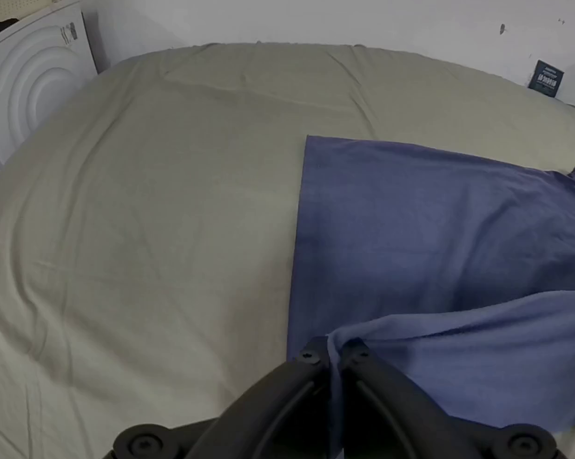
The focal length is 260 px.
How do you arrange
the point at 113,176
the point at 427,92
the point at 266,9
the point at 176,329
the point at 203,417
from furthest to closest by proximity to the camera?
the point at 266,9 > the point at 427,92 > the point at 113,176 > the point at 176,329 > the point at 203,417

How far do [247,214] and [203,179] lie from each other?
0.250 ft

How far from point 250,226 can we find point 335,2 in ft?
2.762

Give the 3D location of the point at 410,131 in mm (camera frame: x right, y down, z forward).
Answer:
(171, -142, 329)

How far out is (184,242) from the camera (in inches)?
9.21

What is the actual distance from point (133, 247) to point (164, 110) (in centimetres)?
27.9

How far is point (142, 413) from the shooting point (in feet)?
0.480

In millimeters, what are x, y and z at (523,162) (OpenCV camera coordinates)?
(364, -107, 289)

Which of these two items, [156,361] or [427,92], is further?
[427,92]

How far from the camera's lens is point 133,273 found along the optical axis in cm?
21.6

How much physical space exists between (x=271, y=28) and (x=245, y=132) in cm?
67.8

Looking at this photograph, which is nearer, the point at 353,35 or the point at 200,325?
the point at 200,325

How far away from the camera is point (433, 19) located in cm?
59.9

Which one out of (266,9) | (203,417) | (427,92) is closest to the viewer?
(203,417)

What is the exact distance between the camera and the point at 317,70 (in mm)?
482

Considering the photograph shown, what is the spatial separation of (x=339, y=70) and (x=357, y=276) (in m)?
0.472

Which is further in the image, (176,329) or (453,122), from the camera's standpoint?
(453,122)

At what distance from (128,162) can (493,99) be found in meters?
0.741

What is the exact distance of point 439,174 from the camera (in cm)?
26.5

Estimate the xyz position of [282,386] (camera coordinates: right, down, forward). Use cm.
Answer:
(-0.3, 4.8, 7.2)

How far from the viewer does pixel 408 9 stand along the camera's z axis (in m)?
0.596

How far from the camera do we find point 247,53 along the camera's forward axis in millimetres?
587

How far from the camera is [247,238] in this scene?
0.232 metres
